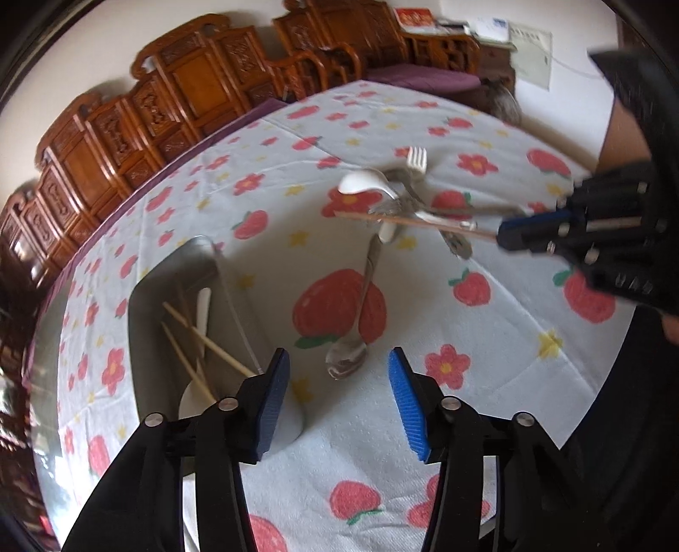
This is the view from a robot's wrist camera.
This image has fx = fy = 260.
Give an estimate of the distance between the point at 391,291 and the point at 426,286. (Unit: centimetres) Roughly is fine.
3 centimetres
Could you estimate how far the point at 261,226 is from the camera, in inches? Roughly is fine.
12 inches
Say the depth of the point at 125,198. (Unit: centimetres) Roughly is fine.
91 centimetres
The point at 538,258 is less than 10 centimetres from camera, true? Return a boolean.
False
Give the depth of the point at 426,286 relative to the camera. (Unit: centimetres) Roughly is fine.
21 centimetres
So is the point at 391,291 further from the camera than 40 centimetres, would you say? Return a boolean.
False
